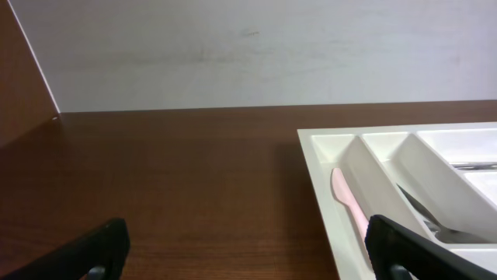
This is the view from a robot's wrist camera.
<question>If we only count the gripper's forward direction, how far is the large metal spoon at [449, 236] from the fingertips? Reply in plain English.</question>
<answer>The forward distance from the fingertips along the approach axis to the large metal spoon at [449, 236] is 5.1 in.</answer>
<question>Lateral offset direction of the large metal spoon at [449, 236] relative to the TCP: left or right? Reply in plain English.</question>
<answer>With respect to the fingers, the large metal spoon at [449, 236] is located on the right.</answer>
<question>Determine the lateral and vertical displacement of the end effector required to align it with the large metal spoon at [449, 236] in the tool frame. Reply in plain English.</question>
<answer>The alignment correction needed for the large metal spoon at [449, 236] in the tool frame is 8.7 in right and 5.6 in down.</answer>
